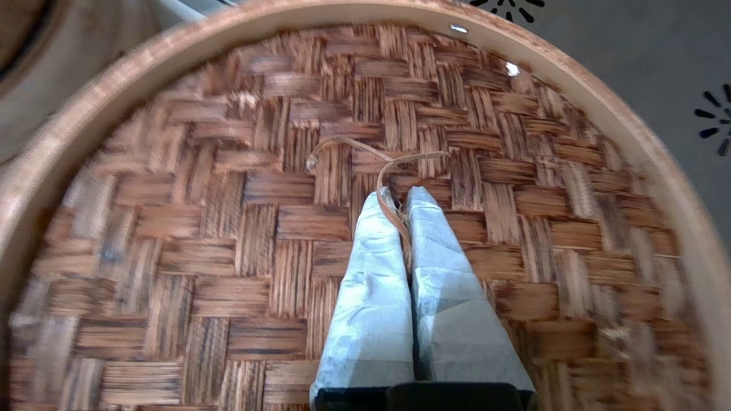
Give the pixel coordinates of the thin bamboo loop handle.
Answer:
(390, 160)

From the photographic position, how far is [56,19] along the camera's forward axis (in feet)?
0.77
